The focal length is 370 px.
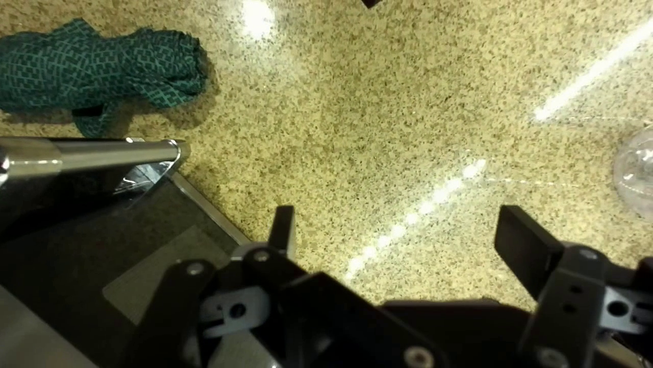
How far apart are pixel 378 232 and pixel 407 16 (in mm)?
229

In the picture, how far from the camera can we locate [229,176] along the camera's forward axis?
15.57 inches

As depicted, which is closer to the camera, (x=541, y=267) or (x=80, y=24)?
(x=541, y=267)

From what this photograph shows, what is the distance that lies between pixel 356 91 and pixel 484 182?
0.564 feet

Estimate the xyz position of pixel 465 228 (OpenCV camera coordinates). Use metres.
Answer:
(0.151, 0.049, 0.414)

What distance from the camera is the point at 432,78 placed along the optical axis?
0.394 meters

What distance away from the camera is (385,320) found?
8.0cm

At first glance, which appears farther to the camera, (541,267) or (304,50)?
(304,50)

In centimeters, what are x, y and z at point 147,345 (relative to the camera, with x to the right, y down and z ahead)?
(-3.9, 3.4, 8.0)

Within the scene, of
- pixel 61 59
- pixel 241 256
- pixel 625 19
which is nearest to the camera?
pixel 241 256

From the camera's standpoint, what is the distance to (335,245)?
1.342 ft

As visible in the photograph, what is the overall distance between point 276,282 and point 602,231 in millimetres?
456

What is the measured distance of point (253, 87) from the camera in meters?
0.386

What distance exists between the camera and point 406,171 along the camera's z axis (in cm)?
40.4

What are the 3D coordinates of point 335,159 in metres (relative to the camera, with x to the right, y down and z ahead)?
(0.008, -0.027, 0.399)

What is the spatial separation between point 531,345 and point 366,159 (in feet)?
1.091

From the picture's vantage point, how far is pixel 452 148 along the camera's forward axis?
403mm

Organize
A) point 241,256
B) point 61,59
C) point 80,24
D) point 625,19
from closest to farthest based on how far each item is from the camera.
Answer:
point 241,256 → point 61,59 → point 80,24 → point 625,19

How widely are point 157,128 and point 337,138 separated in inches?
7.36

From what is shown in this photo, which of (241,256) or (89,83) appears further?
(89,83)

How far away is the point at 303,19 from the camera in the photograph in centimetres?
38.1

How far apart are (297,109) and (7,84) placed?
0.829 feet

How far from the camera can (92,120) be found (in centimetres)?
35.5
